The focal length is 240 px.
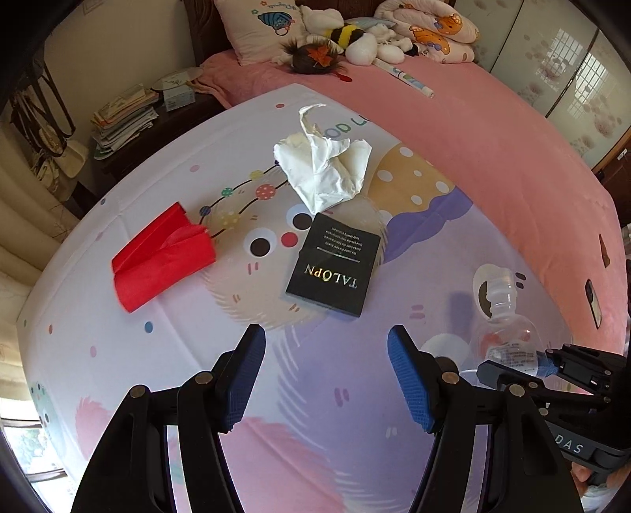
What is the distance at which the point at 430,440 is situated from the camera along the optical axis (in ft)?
0.515

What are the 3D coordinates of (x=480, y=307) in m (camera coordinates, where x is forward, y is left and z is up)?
(0.206, -0.155, -0.039)

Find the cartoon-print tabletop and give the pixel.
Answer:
(118, 354)

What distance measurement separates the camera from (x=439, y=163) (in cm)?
46.9

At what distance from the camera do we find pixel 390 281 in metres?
0.208

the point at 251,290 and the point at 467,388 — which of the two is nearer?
the point at 467,388

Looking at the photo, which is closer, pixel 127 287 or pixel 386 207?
pixel 127 287

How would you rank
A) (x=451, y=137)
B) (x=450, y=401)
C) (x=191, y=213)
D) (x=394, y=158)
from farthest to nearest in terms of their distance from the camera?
(x=451, y=137) > (x=394, y=158) > (x=191, y=213) > (x=450, y=401)

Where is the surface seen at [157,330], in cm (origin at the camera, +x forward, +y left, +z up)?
(17.4, 15.0, -5.5)

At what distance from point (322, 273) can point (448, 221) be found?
0.511ft

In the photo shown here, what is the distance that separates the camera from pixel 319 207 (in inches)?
8.28

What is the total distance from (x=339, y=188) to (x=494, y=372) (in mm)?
185

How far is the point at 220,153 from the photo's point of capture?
25.2 centimetres

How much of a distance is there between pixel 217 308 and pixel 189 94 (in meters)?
0.791

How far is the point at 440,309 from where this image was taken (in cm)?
20.2

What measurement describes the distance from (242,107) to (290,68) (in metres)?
0.494

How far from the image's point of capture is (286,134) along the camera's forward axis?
0.270 meters

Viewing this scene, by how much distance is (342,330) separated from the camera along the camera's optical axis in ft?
0.622
